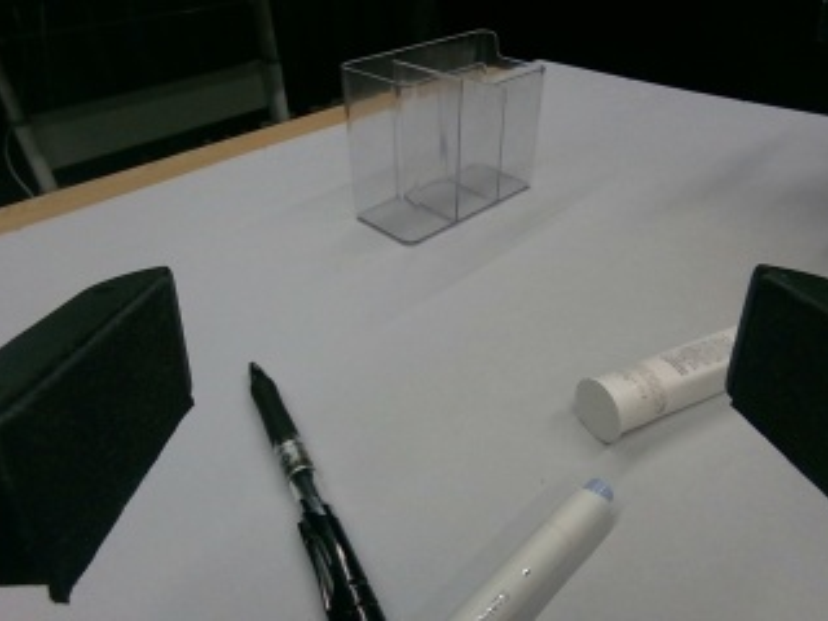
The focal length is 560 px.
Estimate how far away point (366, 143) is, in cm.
35.6
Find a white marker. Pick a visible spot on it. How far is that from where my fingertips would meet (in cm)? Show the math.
Where the fingertips would meet: at (467, 342), depth ~ 11.2 cm
White marker: at (542, 555), depth ~ 18.1 cm
Forward = object depth - fingertip depth = 18.1 - 11.2 = 6.9 cm
Right of the fingertips ~ 3.1 cm
Down from the fingertips ~ 7.3 cm
Distance = sqrt(forward**2 + right**2 + down**2) = sqrt(6.9**2 + 3.1**2 + 7.3**2) = 10.5 cm
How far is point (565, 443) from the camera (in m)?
0.23
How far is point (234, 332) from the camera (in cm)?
30.1
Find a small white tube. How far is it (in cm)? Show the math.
Position in the image: (655, 384)
Edge pixels: (650, 358), (668, 412)
Size in the image = sqrt((668 - 650)**2 + (412 - 358)**2) = 57 px
Real size ~ 2.3 cm
Depth = focal length * real size / size in the image = 560 * 2.3 / 57 = 22.6 cm
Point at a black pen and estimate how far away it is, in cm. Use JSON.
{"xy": [309, 505], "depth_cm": 20.3}
